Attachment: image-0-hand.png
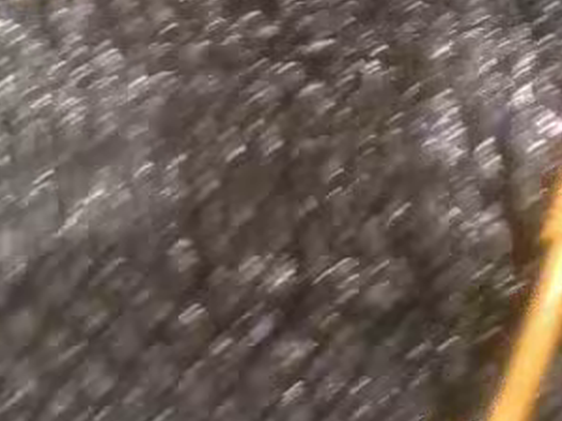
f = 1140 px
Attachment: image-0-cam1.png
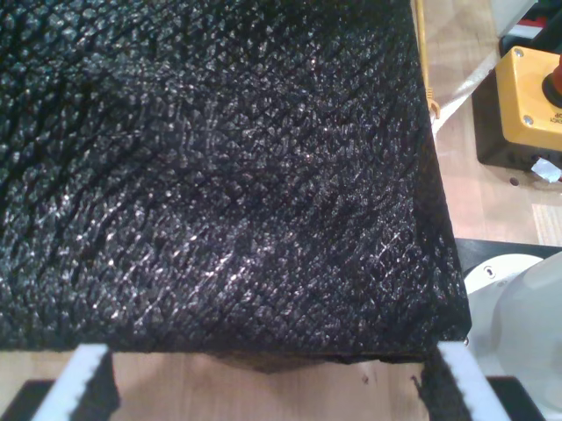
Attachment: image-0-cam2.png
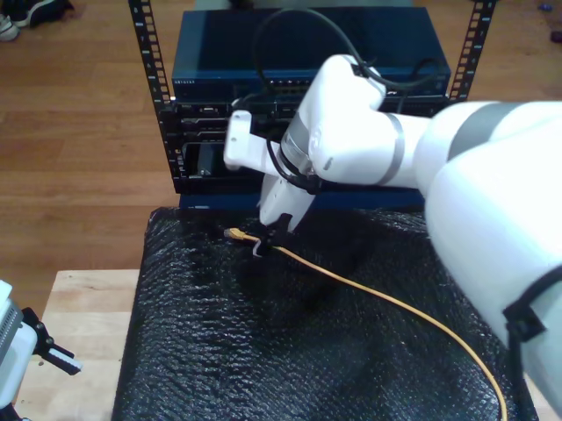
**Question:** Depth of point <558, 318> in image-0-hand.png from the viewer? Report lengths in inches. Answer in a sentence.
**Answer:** It's about 9.0 inches away.

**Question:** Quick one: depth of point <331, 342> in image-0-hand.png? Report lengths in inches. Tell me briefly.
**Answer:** About 9.0 inches from the camera.

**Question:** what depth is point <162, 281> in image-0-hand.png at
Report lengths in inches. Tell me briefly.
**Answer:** Somewhere near 8.9 inches.

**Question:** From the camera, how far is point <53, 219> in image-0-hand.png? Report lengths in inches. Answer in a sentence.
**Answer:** I'd say 8.9 inches.

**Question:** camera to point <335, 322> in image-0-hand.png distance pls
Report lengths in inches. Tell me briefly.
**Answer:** Depth: 9.0 inches.

